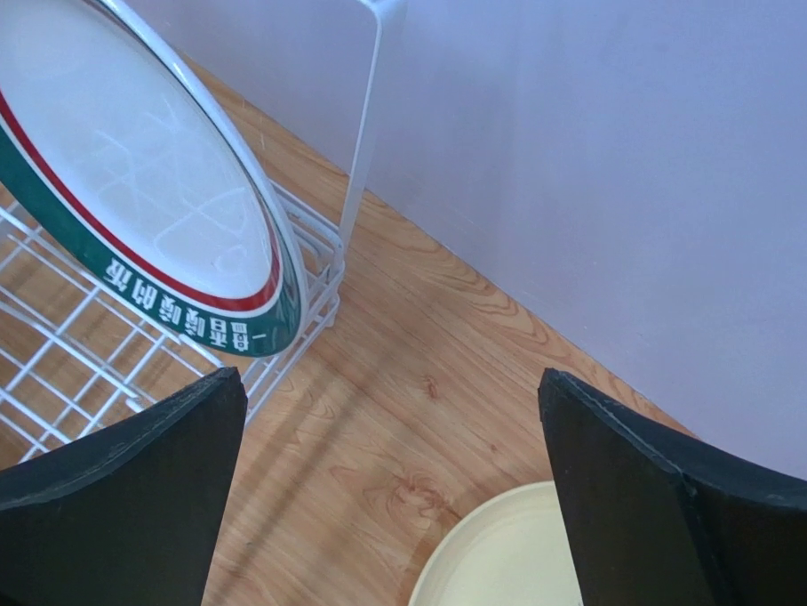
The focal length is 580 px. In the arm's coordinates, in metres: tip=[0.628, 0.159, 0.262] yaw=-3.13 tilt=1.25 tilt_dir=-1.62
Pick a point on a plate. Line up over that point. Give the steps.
Plate: pixel (83, 109)
Going straight down, the gripper lands at: (333, 473)
Offset right in the image ≈ -0.119 m
Offset up in the image ≈ 0.128 m
Image right, in the arm's axes = (cos(yaw), sin(yaw)) = (cos(-3.13), sin(-3.13)) = (-1.000, -0.012)
Image up, in the arm's axes = (-sin(yaw), cos(yaw)) = (0.012, -1.000)
Move = offset right * image right + offset up * image up = -0.119 * (-1.000, -0.012) + 0.128 * (0.012, -1.000) = (0.121, -0.127) m
Goal = tip + move = (0.628, 0.159) + (0.121, -0.127) = (0.749, 0.032) m
Length of the move = sqrt(0.121^2 + (-0.127)^2) = 0.175 m
Lined up before the move (within 0.02 m)? 0.175 >= 0.02, so no
